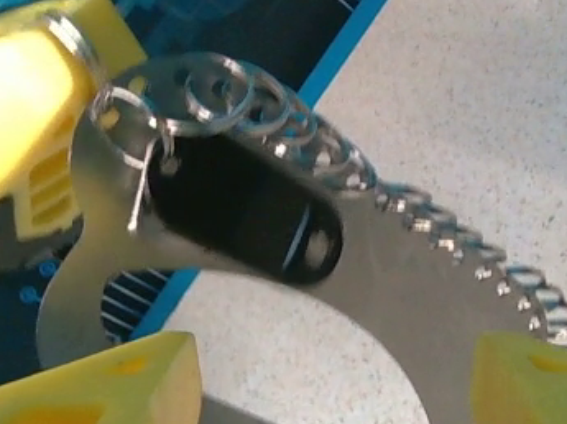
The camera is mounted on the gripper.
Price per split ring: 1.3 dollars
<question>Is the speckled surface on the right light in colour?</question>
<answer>Yes, it is.</answer>
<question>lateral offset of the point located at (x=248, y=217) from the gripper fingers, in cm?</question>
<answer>Close to 1.6 centimeters to the left.</answer>
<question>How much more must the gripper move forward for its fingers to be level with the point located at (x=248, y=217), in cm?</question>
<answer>3.8 centimeters from the fingertips.</answer>
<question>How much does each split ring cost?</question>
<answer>1.3 dollars</answer>
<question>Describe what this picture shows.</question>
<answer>A curved silver-grey metal plate with a row of metal rings along its edge and a black tag attached lies over a speckled pale surface and a dark blue patterned one, with yellow gripper fingers at the bottom.</answer>
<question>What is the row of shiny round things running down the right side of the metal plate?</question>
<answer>Metal rings</answer>
